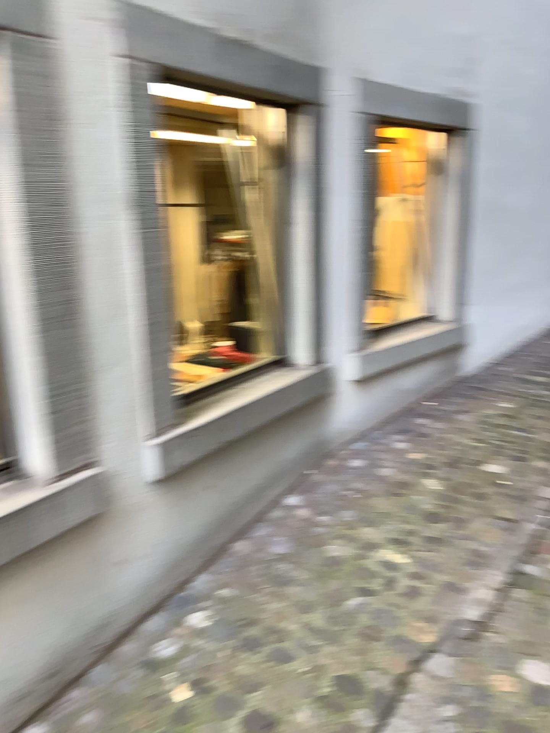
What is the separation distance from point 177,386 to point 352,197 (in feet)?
4.60

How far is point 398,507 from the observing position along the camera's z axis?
8.57 feet

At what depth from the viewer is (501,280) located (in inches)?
181

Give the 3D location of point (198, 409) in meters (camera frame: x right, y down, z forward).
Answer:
(-0.29, 0.20, 2.35)

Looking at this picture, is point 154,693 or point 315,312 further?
point 315,312

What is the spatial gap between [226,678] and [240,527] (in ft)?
2.56

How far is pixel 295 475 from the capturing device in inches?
116

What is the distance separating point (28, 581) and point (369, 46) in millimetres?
2817

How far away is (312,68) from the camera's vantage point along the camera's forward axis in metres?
2.74

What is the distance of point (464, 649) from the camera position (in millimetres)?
1849

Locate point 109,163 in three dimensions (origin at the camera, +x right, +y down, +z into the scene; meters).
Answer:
(-0.49, -0.58, 1.81)

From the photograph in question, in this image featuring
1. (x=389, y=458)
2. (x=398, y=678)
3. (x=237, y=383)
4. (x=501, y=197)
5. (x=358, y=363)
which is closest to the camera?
(x=398, y=678)

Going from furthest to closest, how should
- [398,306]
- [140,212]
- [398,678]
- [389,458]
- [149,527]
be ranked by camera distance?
[398,306] > [389,458] > [149,527] > [140,212] > [398,678]

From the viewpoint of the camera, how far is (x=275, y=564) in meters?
2.31

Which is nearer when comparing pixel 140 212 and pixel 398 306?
pixel 140 212

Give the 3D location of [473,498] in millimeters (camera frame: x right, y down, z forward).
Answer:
(856, 602, 2633)

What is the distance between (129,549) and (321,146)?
1.96 meters

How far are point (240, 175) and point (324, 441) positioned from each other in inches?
55.0

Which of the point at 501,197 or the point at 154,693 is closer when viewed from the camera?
the point at 154,693

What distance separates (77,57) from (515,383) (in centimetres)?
320

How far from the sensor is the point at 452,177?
3.88 meters

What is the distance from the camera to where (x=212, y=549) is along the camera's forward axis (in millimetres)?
2412

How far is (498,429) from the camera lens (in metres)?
3.24
